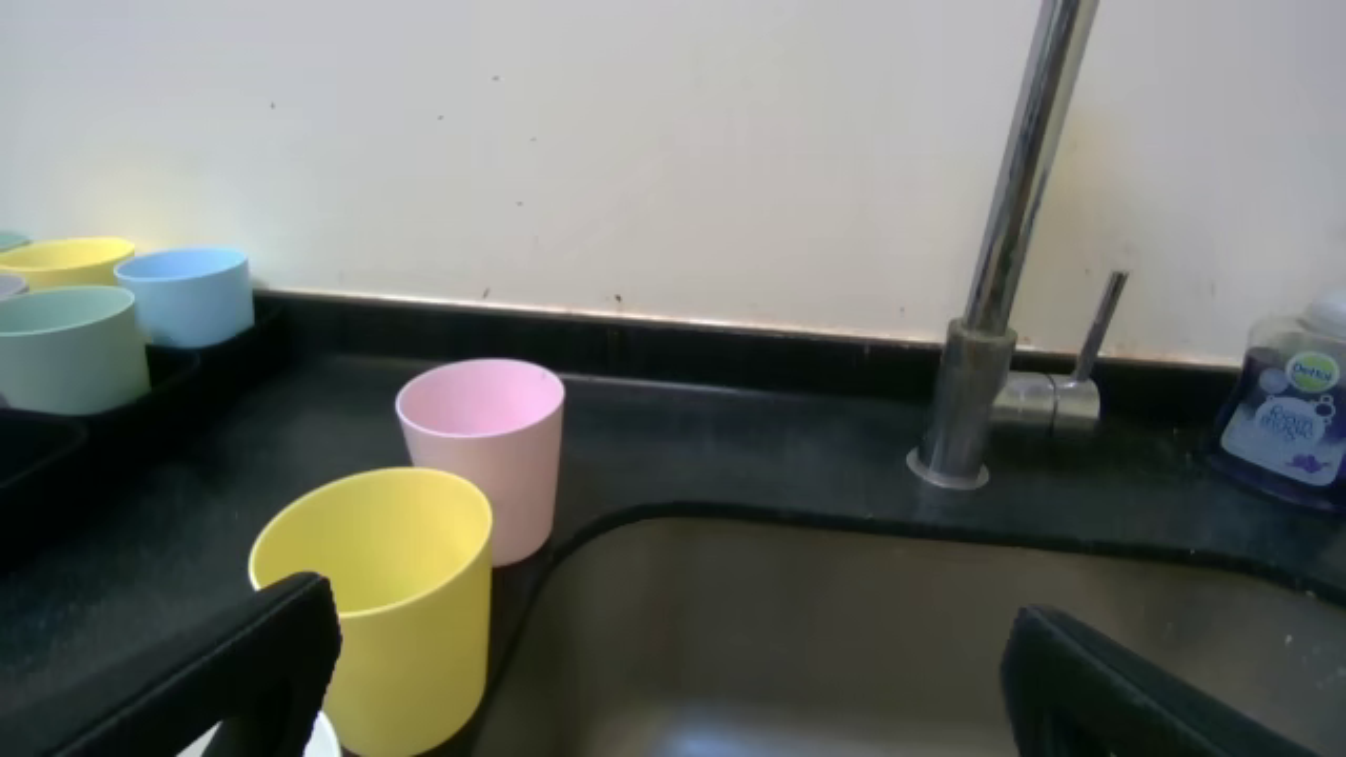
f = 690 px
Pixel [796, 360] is 26 mm above the counter.
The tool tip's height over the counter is 163 mm.
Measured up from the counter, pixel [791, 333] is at 42 mm.
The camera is 239 mm above the counter.
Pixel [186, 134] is 152 mm above the counter.
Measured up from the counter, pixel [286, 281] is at 49 mm.
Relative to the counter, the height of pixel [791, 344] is 37 mm.
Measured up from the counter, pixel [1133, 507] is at 0 mm.
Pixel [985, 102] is 198 mm above the counter.
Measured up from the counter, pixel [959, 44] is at 230 mm.
